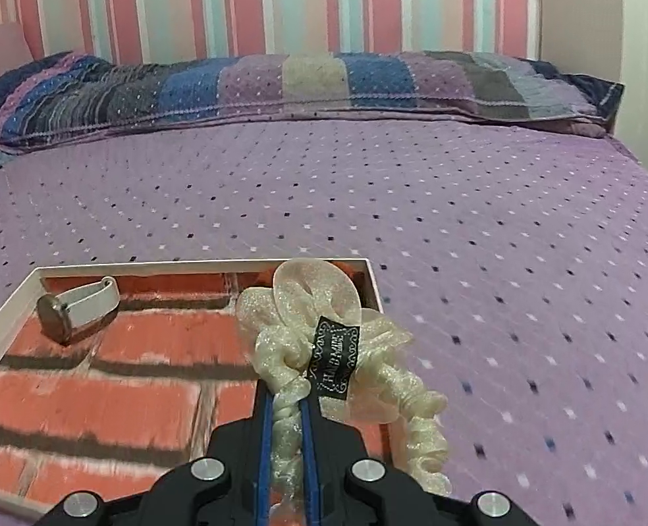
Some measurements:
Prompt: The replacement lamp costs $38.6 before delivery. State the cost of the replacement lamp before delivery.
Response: The replacement lamp costs $38.6 before delivery.

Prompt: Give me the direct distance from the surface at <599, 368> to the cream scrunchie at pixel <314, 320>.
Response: About 28.7 cm apart.

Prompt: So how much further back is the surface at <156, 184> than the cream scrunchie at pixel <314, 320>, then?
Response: Looks like 48.4 cm.

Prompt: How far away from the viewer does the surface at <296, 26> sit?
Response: Looks like 141.0 cm.

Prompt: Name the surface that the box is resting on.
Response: A bed with a purple spotted sheet

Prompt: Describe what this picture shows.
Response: A black and blue gripper holds a shiny cream fabric item with a black label over a shallow brick-patterned box, which also holds a ring-like object with a pale band, on a bed with a purple cover.

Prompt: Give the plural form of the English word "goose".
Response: Geese

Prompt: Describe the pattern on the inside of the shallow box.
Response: It has a pattern of reddish-orange bricks with darker lines between them.

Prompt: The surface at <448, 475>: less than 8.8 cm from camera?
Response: Nope

